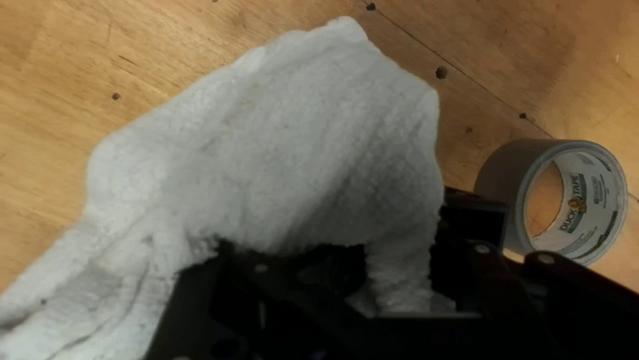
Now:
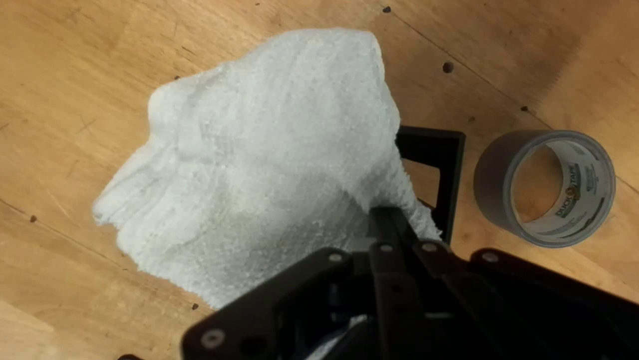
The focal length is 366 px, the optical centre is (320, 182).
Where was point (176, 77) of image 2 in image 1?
[115, 95]
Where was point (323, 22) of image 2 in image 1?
[297, 23]
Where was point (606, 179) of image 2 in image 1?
[618, 191]
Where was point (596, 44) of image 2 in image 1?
[591, 43]
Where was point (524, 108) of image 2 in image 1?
[522, 115]
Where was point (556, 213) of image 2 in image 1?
[560, 227]
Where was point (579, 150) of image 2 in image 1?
[587, 160]
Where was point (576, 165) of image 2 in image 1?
[580, 175]
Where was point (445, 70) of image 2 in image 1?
[438, 75]
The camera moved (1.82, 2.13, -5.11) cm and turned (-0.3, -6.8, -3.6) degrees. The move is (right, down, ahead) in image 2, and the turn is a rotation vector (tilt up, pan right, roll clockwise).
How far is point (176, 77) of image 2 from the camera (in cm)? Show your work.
Match in image 1: (115, 95)
Lens distortion: small
Without the rotation = (115, 95) rotated by (0.3, 6.8, 3.6) degrees = (174, 87)
Disparity in y = 87 - 77 = 10 px
Pixels from centre = 87 - 182 = -95 px
Depth = (focal length × move down - pixels from centre × move ahead) / disparity = (366 × 2.13 - (-95) × (-5.11)) / 10 = (779.58 - 485.45) / 10 = 294.13 / 10 = 29.4 cm
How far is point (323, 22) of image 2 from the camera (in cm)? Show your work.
Match in image 1: (297, 23)
Lens distortion: small
Without the rotation = (297, 23) rotated by (0.3, 6.8, 3.6) degrees = (351, 21)
Disparity in x = 351 - 323 = 28 px
Pixels from centre = 351 - 320 = 31 px
Depth = (focal length × move right - pixels from centre × move ahead) / disparity = (366 × 1.82 - 31 × (-5.11)) / 28 = (666.12 - (-158.41)) / 28 = 824.53 / 28 = 29.4 cm
